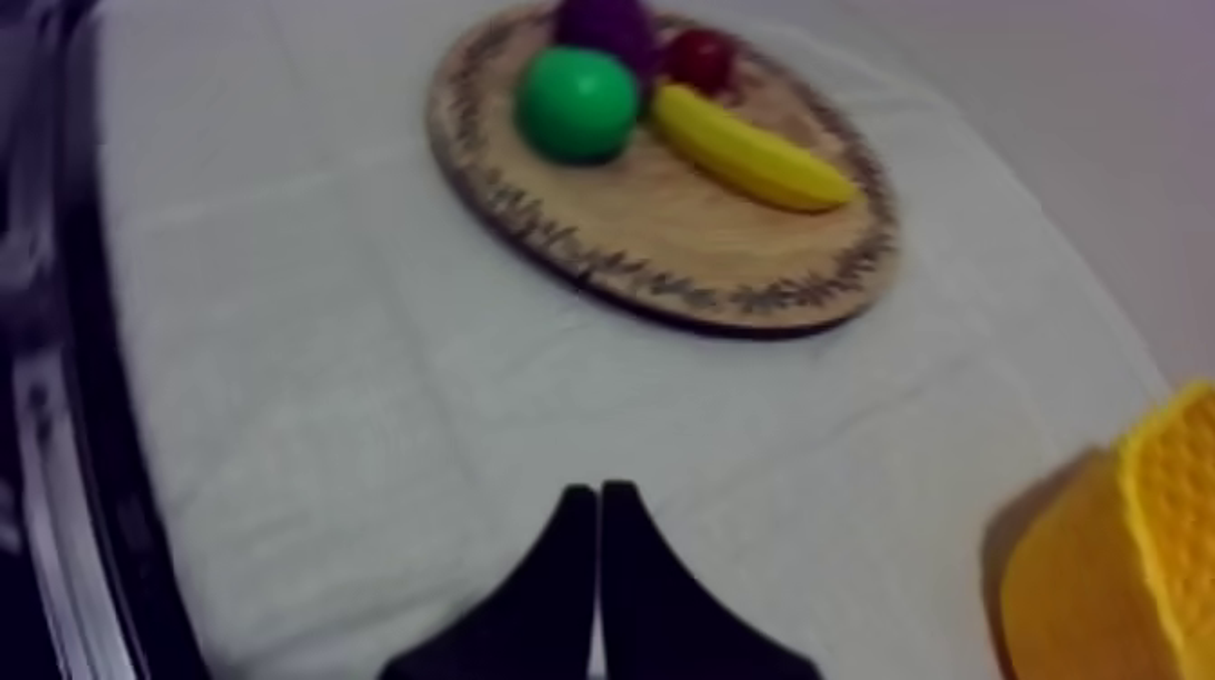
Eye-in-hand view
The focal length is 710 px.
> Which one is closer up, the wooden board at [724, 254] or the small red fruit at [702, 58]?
The wooden board
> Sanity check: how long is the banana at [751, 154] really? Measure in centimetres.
13.0 cm
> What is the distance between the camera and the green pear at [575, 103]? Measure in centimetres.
35.0 cm
